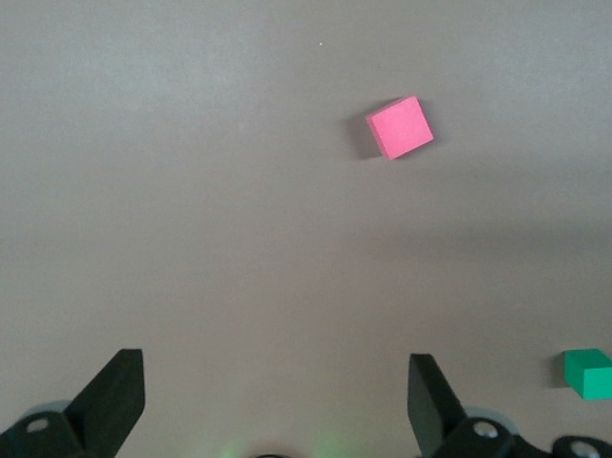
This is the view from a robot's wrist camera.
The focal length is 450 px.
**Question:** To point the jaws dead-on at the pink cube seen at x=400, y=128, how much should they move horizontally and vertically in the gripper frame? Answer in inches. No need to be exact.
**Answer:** 5 in right / 5 in up

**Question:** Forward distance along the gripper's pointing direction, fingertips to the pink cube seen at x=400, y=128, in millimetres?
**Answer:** approximately 403 mm

